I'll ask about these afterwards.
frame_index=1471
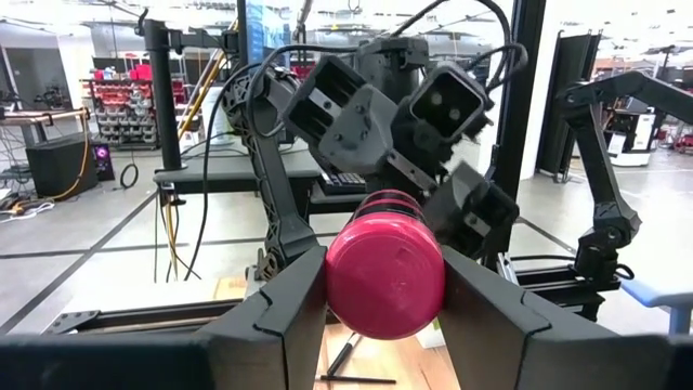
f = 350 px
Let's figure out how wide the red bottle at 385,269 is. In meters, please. 0.030 m
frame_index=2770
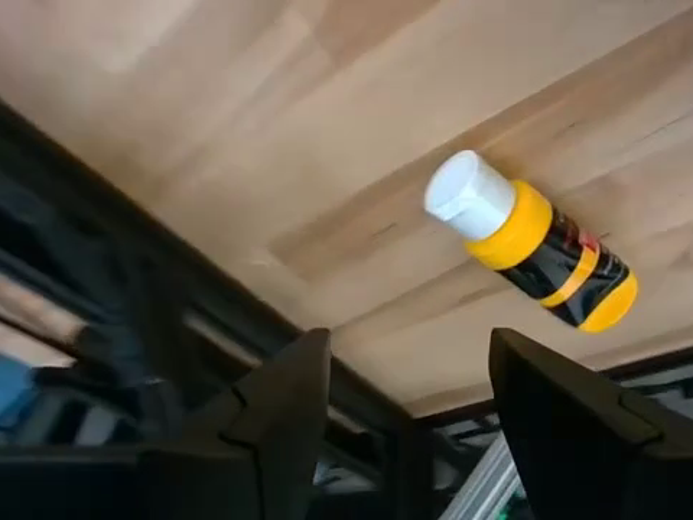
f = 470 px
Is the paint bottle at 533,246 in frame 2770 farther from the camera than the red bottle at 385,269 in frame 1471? yep
